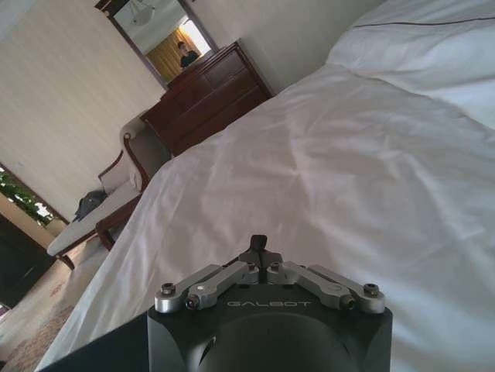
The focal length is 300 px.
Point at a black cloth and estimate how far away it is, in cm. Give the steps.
Position in the image: (186, 61)
Edges: (180, 64), (196, 53)
Size in pixels = √((196 − 180)² + (64 − 53)²) = 19 px
Real size ≈ 19.8 cm
Depth = focal length × real size ÷ size in pixels = 300 × 19.8 ÷ 19 = 312.6 cm
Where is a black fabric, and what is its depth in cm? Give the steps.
Position in the image: (93, 198)
Edges: (75, 214), (103, 190)
Size in pixels = √((103 − 75)² + (214 − 190)²) = 37 px
Real size ≈ 42.9 cm
Depth = focal length × real size ÷ size in pixels = 300 × 42.9 ÷ 37 = 347.8 cm
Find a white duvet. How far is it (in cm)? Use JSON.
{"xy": [361, 170], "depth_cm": 49.5}
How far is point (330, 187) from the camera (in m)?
0.515
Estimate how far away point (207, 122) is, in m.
2.909
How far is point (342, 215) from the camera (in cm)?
45.0
